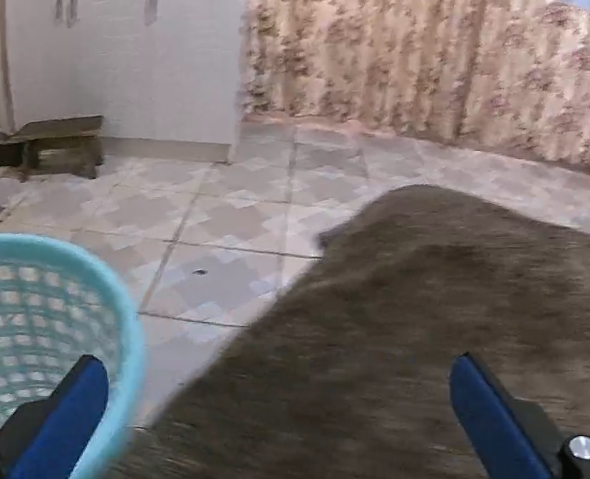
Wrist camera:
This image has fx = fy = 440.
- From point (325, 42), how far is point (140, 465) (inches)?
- That's roughly 83.6 in.
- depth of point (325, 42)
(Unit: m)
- It's about 1.997 m away.
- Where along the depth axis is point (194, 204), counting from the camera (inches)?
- Roughly 55.0 in from the viewpoint.
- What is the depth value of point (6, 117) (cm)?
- 153.1 cm.
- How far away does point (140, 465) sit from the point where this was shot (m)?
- It's 0.172 m away.
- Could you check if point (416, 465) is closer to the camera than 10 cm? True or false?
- false
